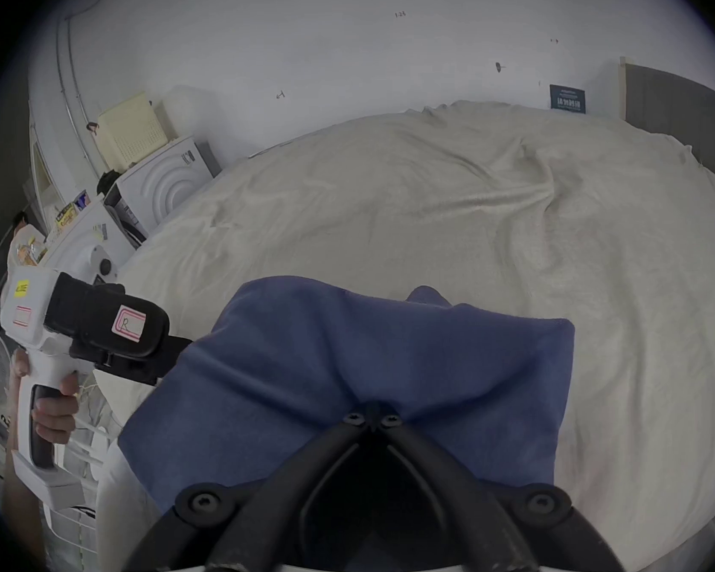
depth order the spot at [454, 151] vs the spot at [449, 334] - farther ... the spot at [454, 151]
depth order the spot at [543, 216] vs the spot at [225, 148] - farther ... the spot at [225, 148]
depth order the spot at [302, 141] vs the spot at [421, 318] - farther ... the spot at [302, 141]
